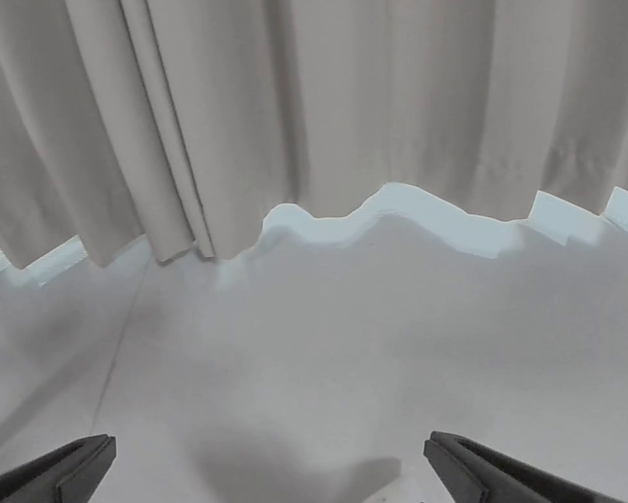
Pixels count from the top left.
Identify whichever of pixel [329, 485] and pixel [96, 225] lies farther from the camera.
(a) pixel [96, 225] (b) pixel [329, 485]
(a) pixel [96, 225]
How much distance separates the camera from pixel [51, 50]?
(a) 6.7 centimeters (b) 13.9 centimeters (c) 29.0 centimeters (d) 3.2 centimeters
(c) 29.0 centimeters
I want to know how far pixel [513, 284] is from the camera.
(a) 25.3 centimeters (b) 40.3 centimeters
(b) 40.3 centimeters
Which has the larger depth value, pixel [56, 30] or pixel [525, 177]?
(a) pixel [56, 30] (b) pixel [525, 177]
(b) pixel [525, 177]
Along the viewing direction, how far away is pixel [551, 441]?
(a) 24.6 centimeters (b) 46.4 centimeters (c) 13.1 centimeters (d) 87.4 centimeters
(a) 24.6 centimeters
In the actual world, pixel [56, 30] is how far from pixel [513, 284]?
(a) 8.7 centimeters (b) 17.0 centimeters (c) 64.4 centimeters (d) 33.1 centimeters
(c) 64.4 centimeters
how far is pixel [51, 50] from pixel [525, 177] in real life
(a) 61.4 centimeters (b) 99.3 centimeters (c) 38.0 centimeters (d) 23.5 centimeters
(a) 61.4 centimeters
